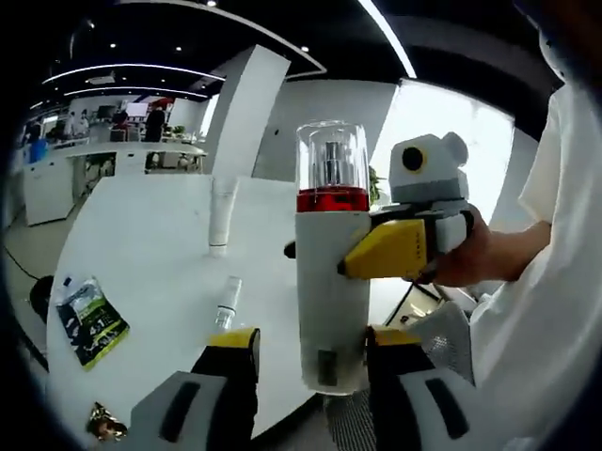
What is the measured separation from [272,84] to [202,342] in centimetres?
331.7

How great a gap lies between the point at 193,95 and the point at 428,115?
601.1cm

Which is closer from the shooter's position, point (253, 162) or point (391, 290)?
point (391, 290)

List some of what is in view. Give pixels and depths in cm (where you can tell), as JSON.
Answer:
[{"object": "white pump bottle", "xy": [331, 282], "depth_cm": 9.1}, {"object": "white tube", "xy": [221, 216], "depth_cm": 37.1}, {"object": "small tube", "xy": [227, 303], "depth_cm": 27.2}, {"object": "green packet", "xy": [89, 319]}, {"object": "white table", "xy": [140, 244], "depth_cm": 32.8}]

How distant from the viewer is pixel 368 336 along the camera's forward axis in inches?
4.00

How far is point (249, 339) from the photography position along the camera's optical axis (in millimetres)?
93

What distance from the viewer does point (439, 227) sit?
0.318 ft

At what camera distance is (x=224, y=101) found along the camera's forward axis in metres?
2.244

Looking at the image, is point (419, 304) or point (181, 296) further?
point (419, 304)

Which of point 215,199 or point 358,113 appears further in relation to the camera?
point 358,113

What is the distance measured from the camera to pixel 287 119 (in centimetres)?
328.2

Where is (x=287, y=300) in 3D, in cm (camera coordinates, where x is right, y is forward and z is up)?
(-4.4, 36.7, -12.2)

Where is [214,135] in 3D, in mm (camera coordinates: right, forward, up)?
(-1398, 2407, 1485)

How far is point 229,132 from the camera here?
2385mm

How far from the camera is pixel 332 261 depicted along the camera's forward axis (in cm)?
8.9

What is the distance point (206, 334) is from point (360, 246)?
0.868ft

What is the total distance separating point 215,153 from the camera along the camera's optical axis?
2.409 meters

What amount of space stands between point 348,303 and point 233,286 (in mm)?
267
